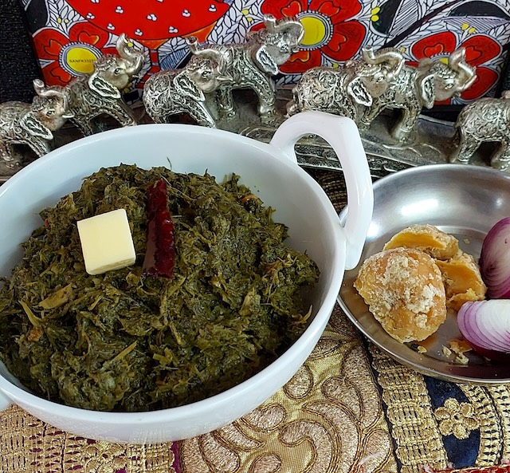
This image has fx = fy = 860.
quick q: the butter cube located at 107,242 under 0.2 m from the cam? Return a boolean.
False
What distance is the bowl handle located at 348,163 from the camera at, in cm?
35.9 cm
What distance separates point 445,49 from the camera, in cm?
49.0 cm
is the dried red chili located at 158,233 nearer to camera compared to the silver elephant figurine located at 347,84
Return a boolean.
True
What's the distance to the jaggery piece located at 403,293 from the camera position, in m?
0.401 m
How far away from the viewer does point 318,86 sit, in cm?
44.7 cm
